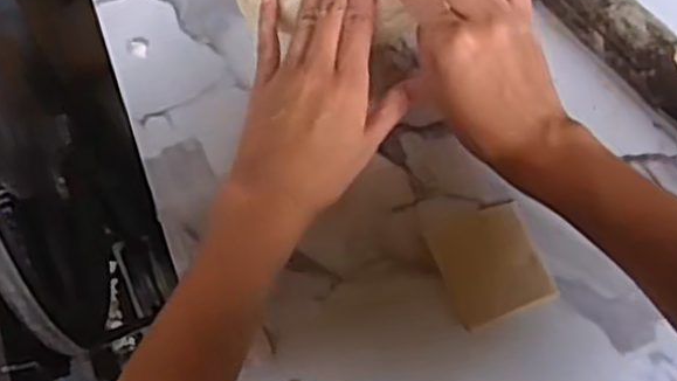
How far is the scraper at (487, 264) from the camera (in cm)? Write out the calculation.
Edges: (438, 197), (490, 324)
Physical span: about 8.1 cm
Apparent span = sqrt((490 - 438)^2 + (324 - 197)^2) = 137 px
Focal length: about 830 px
Distance from the camera = focal length * physical span / apparent span = 830 * 8.1 / 137 = 49.1 cm
